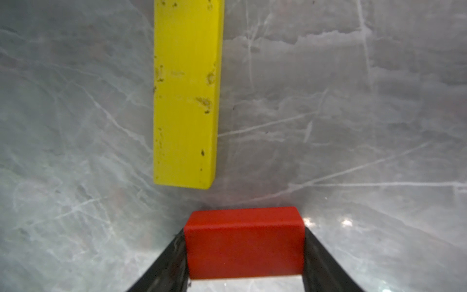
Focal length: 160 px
How much farther forward along the tool axis is the yellow block @ (188,21) than the fingertips in inches?
1.0 inches

Distance of the red block @ (244,242) from the gripper fingertips in inches?
0.7 inches

Give the horizontal offset in the image from the fingertips to the yellow block @ (188,21).
(a) left: 0.9 inches
(b) right: 0.9 inches
(a) left: 0.9 inches

Where is the yellow block @ (188,21) vertically relative to where my hand is pointing, in the wrist camera image?
(a) up: 4.0 inches
(b) down: 4.0 inches
(a) up: 4.0 inches

